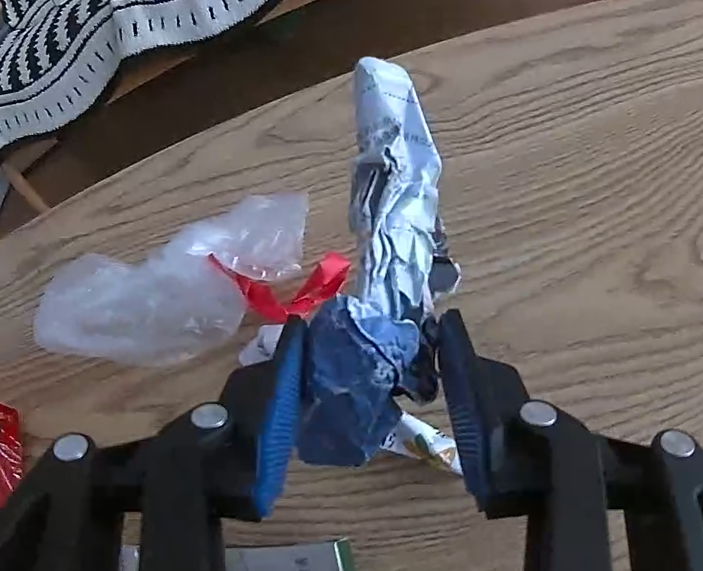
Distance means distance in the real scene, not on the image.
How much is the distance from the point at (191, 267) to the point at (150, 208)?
About 11.8 cm apart.
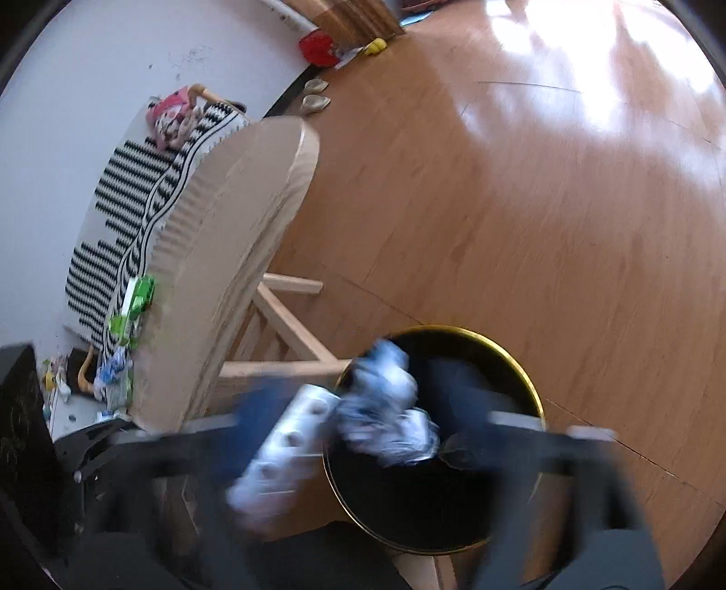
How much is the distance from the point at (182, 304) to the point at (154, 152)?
About 161.9 cm apart.
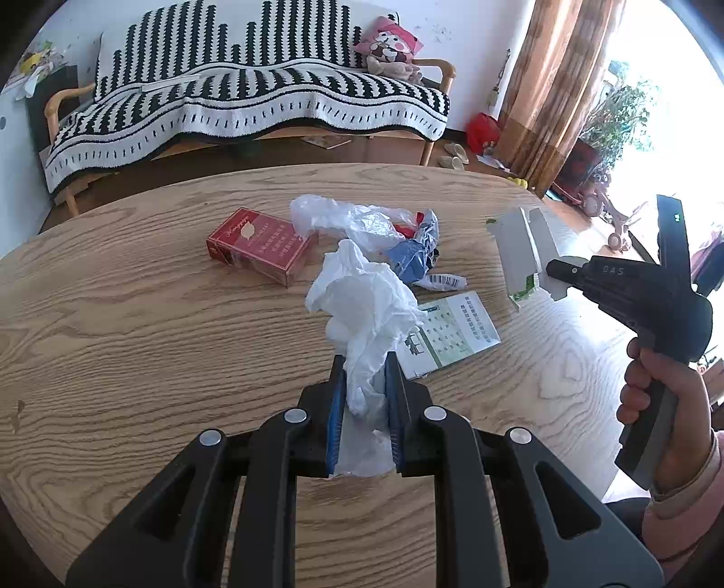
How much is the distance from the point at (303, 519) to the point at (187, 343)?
About 14.7 cm apart.
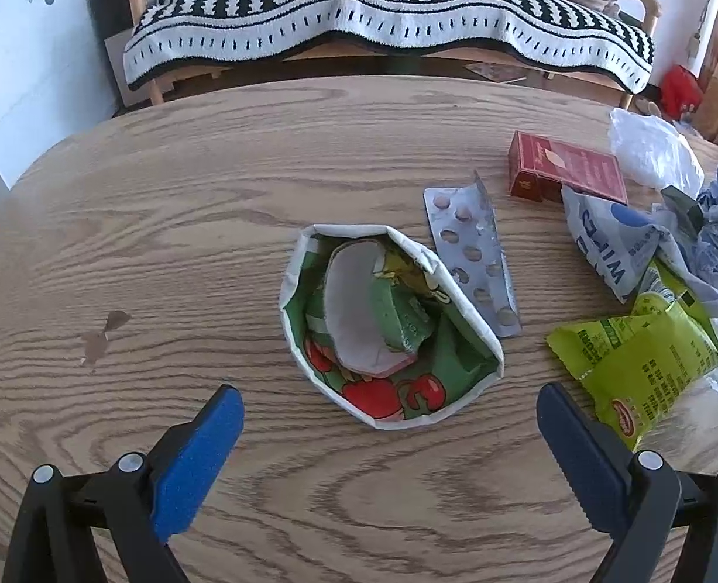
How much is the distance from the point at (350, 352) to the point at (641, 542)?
About 11.5 cm apart.
